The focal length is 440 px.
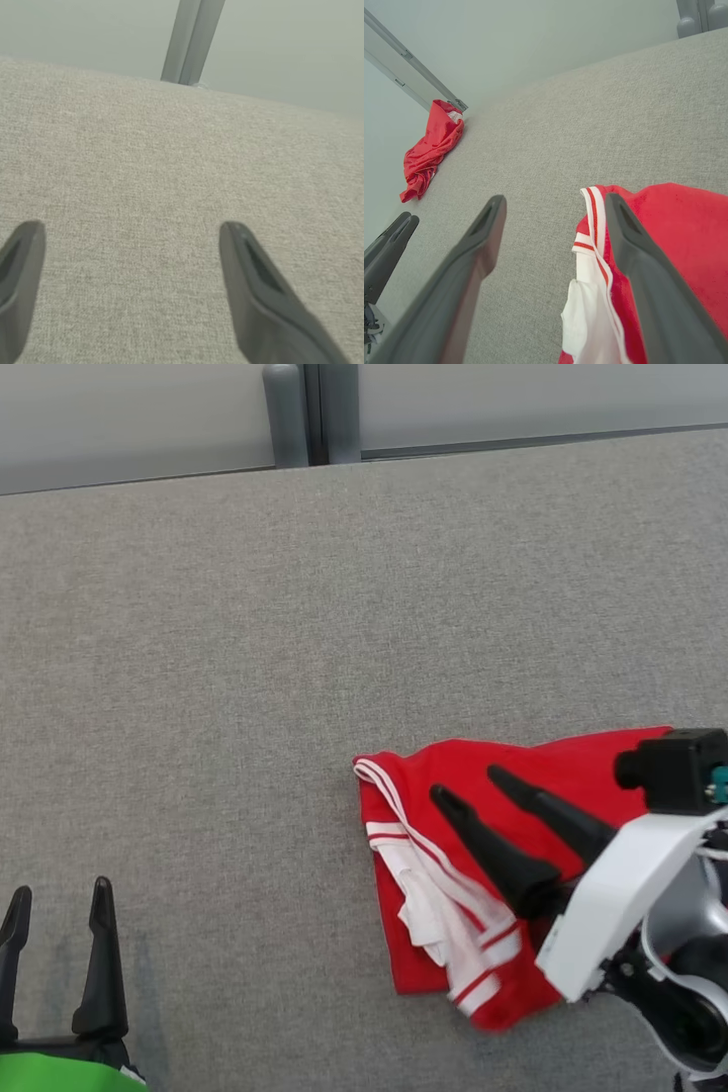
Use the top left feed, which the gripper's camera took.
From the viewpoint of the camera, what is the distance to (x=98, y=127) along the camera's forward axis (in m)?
0.297

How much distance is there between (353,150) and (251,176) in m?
0.129

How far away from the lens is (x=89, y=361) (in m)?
0.160

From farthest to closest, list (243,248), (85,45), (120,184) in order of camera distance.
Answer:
1. (85,45)
2. (120,184)
3. (243,248)

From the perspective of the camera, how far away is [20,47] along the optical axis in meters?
0.663

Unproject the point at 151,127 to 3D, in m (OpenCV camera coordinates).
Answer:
(-0.023, -0.040, 0.317)

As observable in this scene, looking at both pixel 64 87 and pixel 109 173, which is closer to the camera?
pixel 109 173

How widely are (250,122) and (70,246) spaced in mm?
219

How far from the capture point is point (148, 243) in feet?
0.713

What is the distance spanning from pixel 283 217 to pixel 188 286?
0.294 ft

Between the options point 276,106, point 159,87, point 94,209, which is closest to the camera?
point 94,209

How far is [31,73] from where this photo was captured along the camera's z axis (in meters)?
0.353

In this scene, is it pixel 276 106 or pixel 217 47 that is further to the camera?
pixel 217 47

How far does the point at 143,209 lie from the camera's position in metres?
0.236

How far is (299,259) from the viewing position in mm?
240

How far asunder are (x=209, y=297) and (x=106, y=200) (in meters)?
0.077

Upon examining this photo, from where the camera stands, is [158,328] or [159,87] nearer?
[158,328]

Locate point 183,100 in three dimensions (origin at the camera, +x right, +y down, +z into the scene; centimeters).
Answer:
(0.0, -7.0, 38.3)

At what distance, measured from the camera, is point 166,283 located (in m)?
0.200

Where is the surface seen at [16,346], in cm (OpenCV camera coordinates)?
(-3.2, 3.2, 7.8)

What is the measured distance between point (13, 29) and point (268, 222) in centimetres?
55.9

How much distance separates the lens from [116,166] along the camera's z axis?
0.263 m

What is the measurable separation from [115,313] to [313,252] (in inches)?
4.79
